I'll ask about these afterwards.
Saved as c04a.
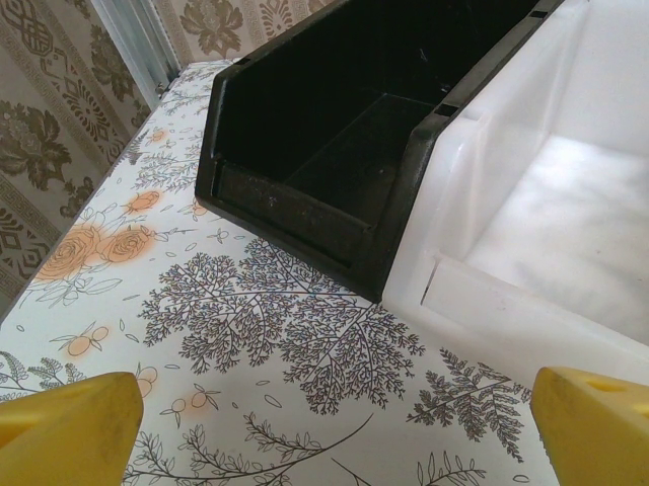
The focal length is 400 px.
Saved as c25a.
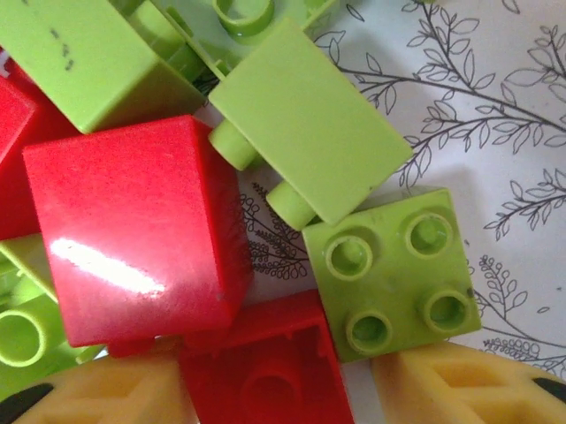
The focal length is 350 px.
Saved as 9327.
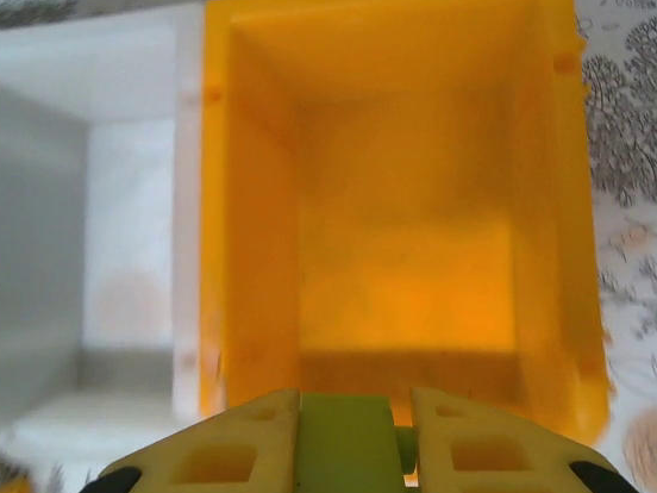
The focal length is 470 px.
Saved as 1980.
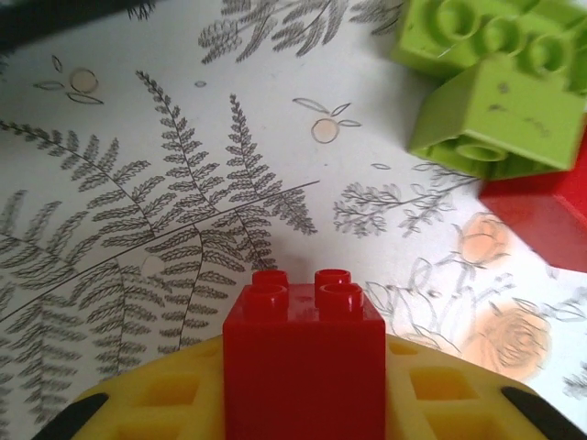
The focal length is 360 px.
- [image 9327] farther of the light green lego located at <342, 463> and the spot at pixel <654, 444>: The spot at pixel <654, 444>
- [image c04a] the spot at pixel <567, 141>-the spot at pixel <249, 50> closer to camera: The spot at pixel <567, 141>
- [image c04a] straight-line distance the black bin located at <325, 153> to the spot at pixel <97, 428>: 21.8cm
